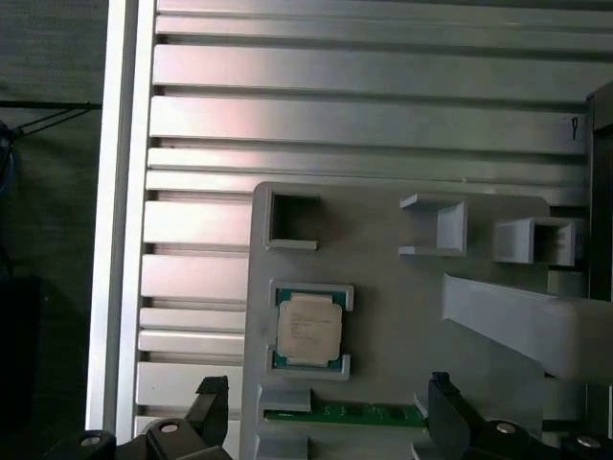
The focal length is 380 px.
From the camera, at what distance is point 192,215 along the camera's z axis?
11.16 inches

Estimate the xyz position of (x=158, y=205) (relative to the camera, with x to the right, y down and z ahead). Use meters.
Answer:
(-0.109, -0.021, 0.284)

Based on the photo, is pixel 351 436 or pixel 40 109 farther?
pixel 40 109

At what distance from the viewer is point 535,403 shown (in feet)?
0.893

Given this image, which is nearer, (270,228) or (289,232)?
(270,228)

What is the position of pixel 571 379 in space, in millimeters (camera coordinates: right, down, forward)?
(97, 53, 136)

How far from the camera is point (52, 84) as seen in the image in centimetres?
116.7

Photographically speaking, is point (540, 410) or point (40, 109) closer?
point (540, 410)

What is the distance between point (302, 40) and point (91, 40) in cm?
119.2

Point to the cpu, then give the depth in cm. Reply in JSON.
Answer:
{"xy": [308, 329], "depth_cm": 25.7}

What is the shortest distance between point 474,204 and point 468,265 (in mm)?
45

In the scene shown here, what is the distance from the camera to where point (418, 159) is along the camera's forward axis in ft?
0.935

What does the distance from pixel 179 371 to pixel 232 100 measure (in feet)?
0.674

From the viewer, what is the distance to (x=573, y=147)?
0.284 m

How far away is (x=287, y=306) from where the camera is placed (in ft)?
0.849

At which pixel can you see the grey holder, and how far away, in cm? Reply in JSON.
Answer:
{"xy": [393, 307], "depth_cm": 27.3}

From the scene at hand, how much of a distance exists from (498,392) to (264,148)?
0.247m

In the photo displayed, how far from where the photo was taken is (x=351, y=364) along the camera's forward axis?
0.272 m

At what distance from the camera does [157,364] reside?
0.916ft
